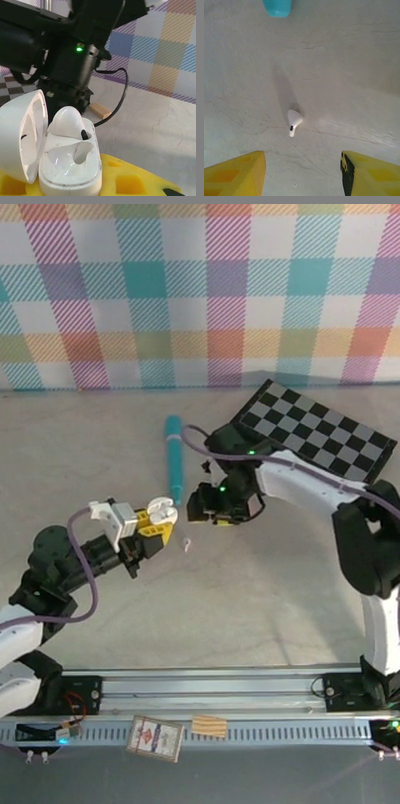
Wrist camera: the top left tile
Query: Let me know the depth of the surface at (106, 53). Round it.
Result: 9 inches
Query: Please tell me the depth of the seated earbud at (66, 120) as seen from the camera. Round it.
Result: 3 inches
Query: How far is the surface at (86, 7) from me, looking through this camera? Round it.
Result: 7 inches
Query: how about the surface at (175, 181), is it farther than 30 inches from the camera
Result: No
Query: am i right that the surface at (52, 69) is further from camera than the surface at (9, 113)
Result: Yes
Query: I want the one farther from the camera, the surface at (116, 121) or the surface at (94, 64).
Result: The surface at (116, 121)
